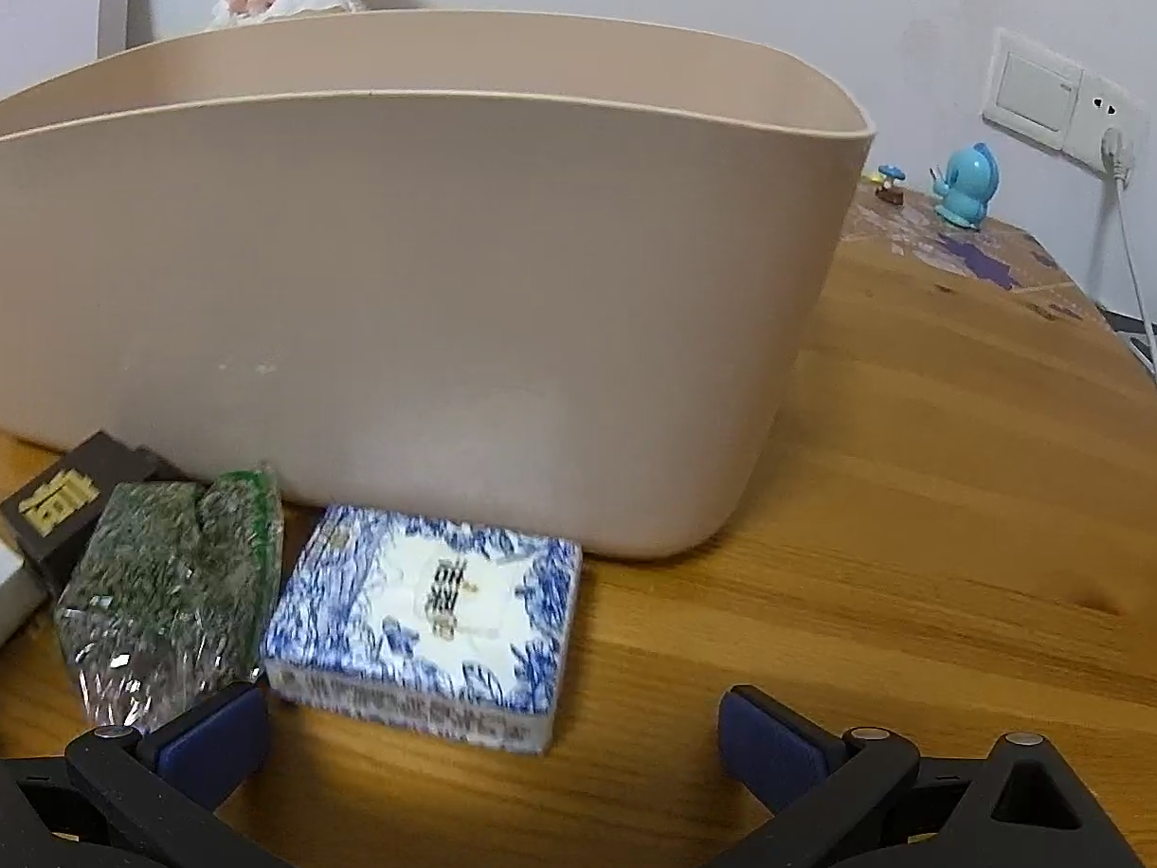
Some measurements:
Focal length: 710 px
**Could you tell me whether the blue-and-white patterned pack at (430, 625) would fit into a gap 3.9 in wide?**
yes

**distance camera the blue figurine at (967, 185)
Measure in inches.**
16 in

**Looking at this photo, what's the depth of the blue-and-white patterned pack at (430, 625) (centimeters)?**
15 cm

